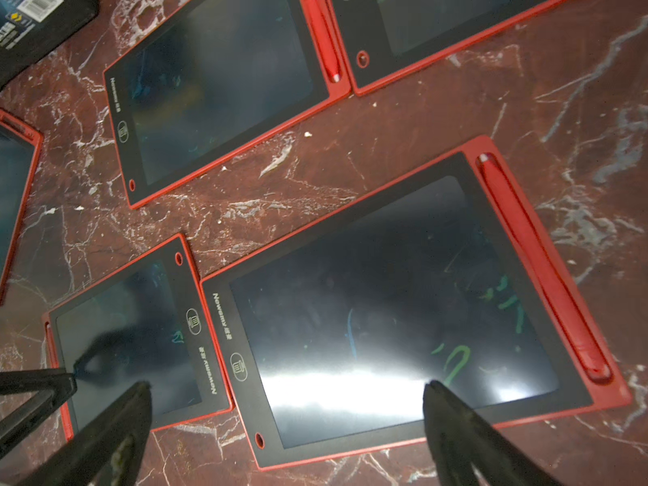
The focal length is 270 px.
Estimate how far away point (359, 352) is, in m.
0.181
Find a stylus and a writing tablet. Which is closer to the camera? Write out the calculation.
Stylus: at (571, 319), depth ~ 14.2 cm
Writing tablet: at (395, 297), depth ~ 17.4 cm
Comparison: 14.2 < 17.4
Closer: stylus
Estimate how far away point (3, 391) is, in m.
0.187
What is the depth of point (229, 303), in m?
0.220
